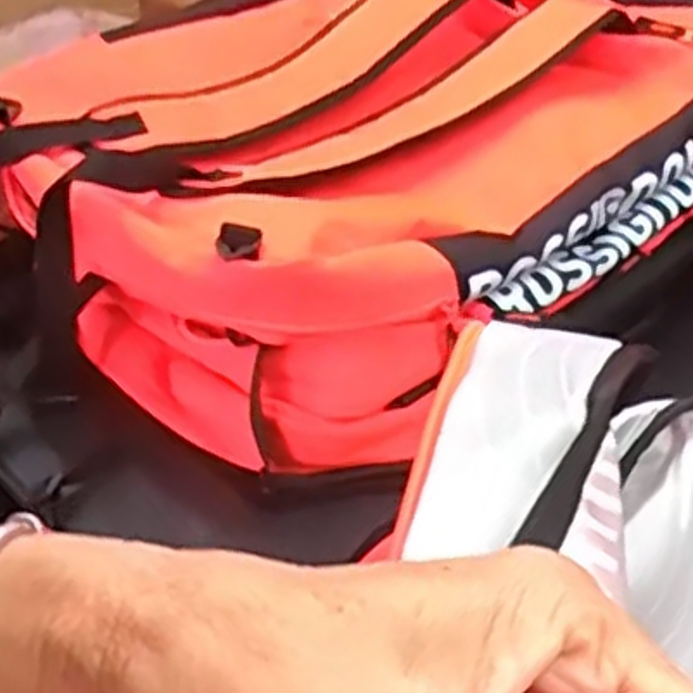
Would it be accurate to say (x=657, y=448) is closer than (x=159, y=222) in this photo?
Yes

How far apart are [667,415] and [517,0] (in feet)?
1.64

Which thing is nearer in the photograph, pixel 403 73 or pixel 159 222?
pixel 159 222

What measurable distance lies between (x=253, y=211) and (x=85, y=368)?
7.37 inches

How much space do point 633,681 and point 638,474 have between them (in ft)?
1.02

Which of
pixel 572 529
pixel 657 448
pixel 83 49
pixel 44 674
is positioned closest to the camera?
pixel 44 674

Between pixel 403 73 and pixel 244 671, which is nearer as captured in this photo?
pixel 244 671

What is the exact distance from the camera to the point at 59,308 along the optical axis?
693mm

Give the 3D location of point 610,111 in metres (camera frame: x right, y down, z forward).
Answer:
(0.191, -0.170, 0.758)

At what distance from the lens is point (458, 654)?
0.18 metres

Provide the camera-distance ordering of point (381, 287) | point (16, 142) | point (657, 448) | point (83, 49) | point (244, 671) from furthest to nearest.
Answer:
point (83, 49), point (16, 142), point (381, 287), point (657, 448), point (244, 671)

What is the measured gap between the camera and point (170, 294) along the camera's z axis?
71.8 centimetres

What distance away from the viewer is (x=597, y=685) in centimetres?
17.7

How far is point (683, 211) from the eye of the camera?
74.7cm

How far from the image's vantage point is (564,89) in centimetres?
76.6

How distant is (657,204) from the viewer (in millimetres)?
731

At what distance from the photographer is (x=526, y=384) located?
0.32 meters

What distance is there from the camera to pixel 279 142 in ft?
2.48

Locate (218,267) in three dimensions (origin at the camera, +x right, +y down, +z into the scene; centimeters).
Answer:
(-7.0, -4.3, 58.3)

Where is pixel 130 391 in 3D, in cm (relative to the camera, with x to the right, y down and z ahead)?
(-14.3, 3.0, 70.1)

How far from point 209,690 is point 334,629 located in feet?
0.07

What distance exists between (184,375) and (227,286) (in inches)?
5.61

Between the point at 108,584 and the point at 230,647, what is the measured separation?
0.03 meters
